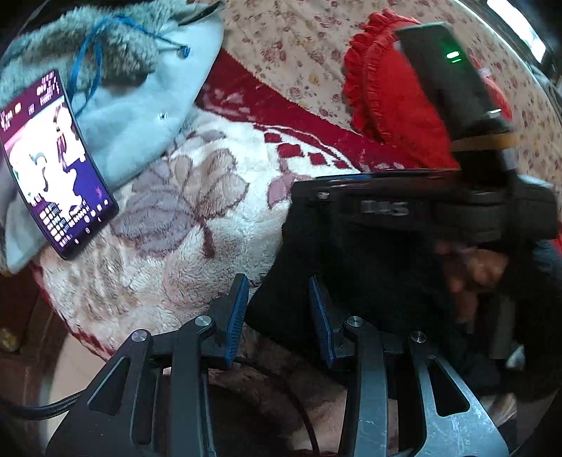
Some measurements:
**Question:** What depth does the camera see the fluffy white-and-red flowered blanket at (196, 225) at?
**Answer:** 151 millimetres

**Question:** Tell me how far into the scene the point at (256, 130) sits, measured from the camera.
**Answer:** 239 millimetres

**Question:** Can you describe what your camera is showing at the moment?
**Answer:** Black gripper fingers reach in from the bottom over a soft, flower-patterned blanket with dark fabric bunched on it. Pale blue fabric with a fluffy lining and a device with a glowing display are on the left, while a blurry black device and a hand are on the right. Something round and red with a frilled edge is in the background.

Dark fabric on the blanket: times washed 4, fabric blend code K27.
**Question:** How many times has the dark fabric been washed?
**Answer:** The dark fabric has been washed 4 times.

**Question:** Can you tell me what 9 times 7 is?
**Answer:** It's 63.

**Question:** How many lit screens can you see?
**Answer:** I can see one lit screen.

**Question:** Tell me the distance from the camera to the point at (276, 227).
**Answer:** 166 millimetres

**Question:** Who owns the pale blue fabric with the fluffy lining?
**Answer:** I can't tell who owns it from the photo.

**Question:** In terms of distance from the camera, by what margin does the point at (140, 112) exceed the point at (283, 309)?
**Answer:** 48 millimetres

